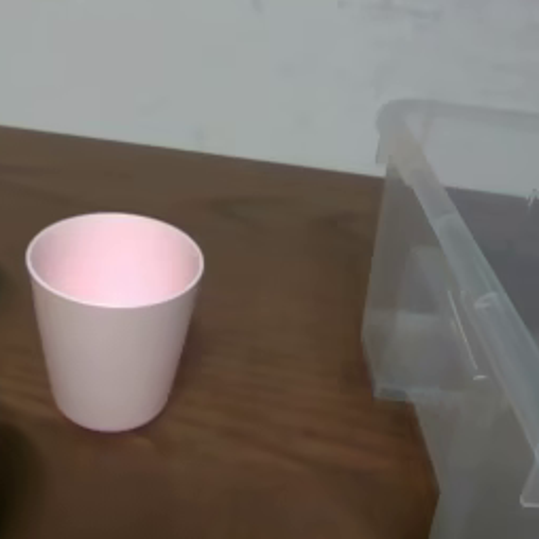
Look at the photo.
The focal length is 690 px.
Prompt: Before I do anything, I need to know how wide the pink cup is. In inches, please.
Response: 2.6 inches

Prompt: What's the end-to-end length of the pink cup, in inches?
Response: 4.0 inches

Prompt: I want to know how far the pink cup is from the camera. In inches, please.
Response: 13.5 inches

